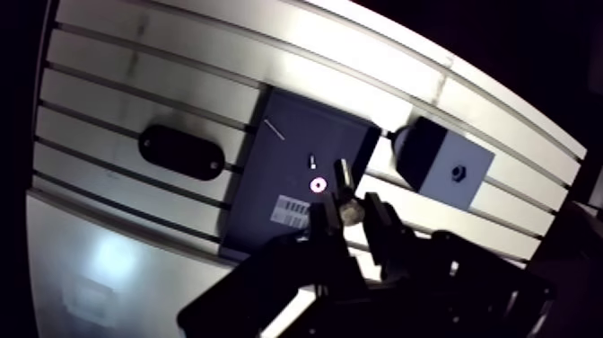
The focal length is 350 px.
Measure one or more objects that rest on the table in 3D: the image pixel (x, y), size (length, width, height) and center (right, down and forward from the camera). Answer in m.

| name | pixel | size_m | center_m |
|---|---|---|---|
| gray box | [440, 164] | [0.091, 0.072, 0.071] | [0.156, -0.012, 0.375] |
| black oval plate | [175, 150] | [0.100, 0.041, 0.022] | [-0.134, -0.019, 0.368] |

